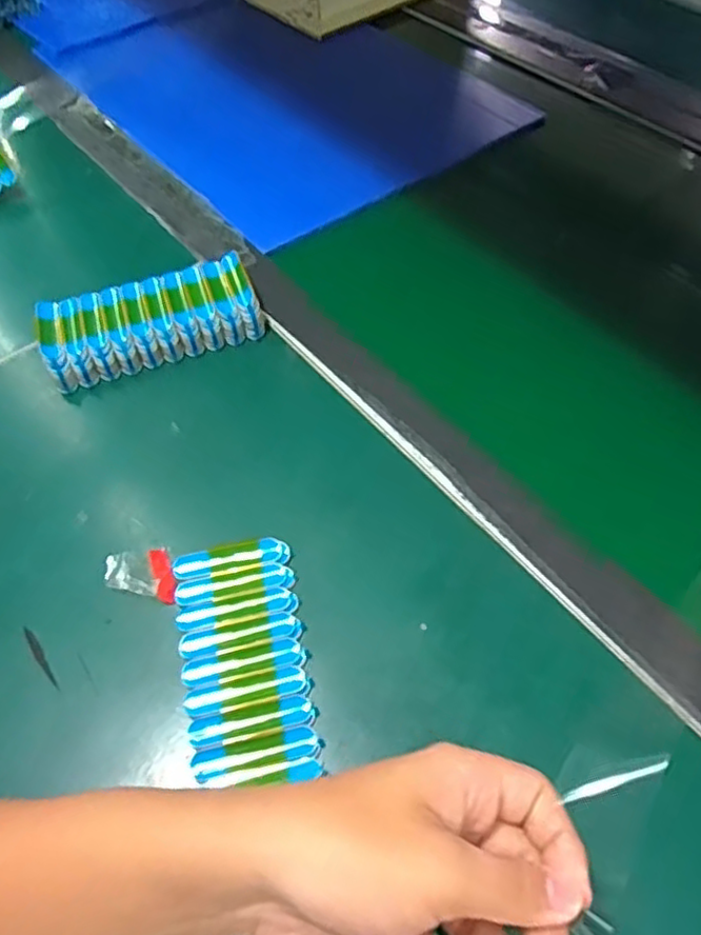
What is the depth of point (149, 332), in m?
0.498
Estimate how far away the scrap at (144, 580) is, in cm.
40.8
